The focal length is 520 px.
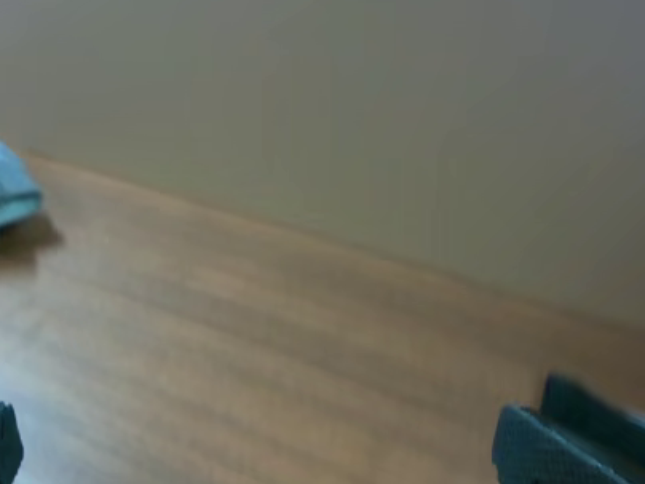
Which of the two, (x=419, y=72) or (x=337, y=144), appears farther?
(x=337, y=144)

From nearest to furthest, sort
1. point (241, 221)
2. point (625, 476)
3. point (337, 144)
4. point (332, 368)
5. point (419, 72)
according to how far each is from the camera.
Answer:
point (625, 476) < point (332, 368) < point (419, 72) < point (337, 144) < point (241, 221)

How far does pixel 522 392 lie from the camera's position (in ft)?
1.73

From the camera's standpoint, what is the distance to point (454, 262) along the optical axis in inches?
26.25

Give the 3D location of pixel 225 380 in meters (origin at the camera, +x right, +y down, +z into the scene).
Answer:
(-0.089, 0.127, 0.467)

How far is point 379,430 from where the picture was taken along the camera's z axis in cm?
45.4

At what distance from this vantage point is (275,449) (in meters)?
0.42

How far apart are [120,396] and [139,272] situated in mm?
182

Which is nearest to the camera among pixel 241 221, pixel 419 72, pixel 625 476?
pixel 625 476

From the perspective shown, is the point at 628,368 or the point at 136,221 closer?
the point at 628,368

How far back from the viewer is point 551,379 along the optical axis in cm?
53.2

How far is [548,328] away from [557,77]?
0.27 m

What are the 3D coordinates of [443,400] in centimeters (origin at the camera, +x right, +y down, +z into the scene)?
(11.0, 14.7, 49.8)

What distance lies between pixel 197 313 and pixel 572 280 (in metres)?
0.43

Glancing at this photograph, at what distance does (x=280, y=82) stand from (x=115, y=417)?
40.9cm

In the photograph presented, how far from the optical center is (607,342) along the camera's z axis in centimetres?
61.7

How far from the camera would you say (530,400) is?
52.0cm

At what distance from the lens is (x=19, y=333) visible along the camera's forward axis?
18.30 inches

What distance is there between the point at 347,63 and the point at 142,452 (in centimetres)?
44.2

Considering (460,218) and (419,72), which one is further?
(460,218)

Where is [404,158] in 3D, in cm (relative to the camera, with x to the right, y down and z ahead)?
(9.3, -9.6, 61.8)

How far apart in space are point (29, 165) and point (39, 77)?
13.5cm

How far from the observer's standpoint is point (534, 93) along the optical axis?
0.55 meters
